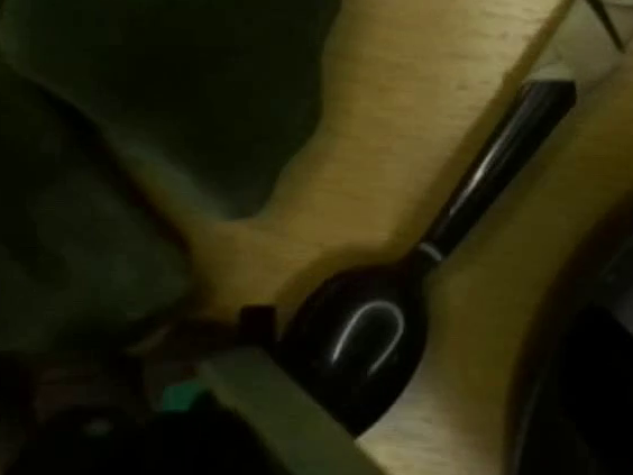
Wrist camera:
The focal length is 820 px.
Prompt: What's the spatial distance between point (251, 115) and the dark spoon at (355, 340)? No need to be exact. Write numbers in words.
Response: Six centimetres

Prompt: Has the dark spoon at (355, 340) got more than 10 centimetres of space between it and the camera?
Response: Yes

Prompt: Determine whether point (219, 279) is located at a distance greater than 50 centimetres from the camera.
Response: No

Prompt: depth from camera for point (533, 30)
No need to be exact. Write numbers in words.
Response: Twenty-one centimetres

